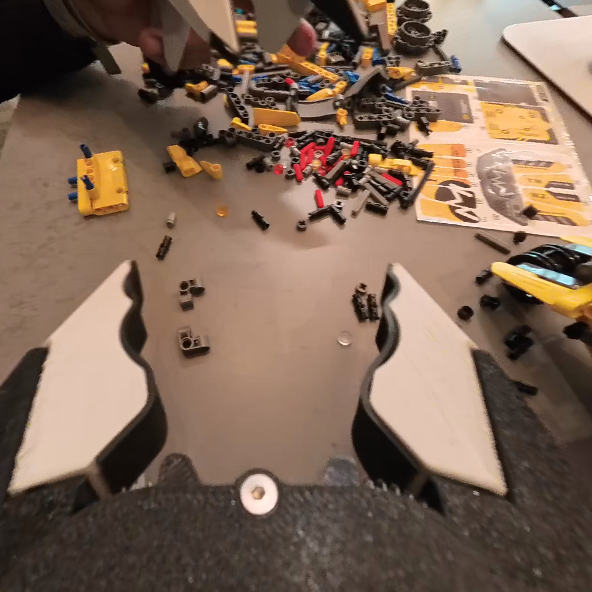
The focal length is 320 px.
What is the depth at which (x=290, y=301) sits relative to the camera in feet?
0.638

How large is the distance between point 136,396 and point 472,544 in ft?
0.215

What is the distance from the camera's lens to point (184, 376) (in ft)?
0.552

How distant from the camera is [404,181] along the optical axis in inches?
9.65

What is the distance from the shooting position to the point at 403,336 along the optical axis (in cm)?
9.4

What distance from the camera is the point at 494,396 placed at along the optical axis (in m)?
0.078

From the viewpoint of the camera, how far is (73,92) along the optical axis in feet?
0.900

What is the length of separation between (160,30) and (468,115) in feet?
0.838

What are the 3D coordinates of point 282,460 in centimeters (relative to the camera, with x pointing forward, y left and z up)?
(15.5, 0.8, -7.8)

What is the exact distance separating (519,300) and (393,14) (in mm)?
349

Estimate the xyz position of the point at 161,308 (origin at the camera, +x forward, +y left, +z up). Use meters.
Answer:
(0.184, 0.081, -0.007)

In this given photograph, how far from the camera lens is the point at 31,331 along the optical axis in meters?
0.170

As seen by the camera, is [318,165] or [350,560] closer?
[350,560]

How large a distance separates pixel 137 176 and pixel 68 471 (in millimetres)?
229

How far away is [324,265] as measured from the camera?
0.685 ft

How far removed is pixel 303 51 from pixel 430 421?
23.8cm

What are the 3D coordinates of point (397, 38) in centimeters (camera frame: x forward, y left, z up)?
(33.1, -9.9, 26.0)

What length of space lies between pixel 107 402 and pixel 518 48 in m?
0.472

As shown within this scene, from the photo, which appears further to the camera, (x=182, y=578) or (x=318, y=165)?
(x=318, y=165)

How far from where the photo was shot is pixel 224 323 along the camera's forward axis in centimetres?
18.4
